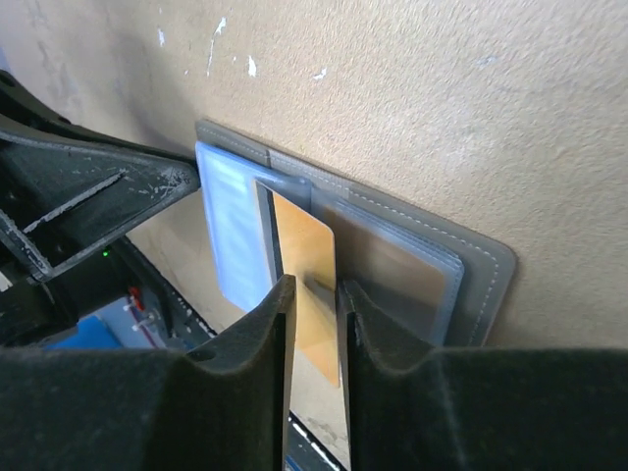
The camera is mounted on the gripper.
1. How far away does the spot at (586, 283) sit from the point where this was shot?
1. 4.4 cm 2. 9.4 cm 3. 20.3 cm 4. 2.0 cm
2. 9.4 cm
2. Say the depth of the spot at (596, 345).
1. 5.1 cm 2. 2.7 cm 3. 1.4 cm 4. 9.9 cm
4. 9.9 cm
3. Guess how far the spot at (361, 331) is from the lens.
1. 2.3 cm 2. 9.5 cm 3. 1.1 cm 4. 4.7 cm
2. 9.5 cm
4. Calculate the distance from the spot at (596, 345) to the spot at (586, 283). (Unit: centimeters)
1.9 cm
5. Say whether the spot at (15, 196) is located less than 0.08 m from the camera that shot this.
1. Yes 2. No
2. No
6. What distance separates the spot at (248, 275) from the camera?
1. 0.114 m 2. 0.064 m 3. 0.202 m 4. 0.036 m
3. 0.202 m
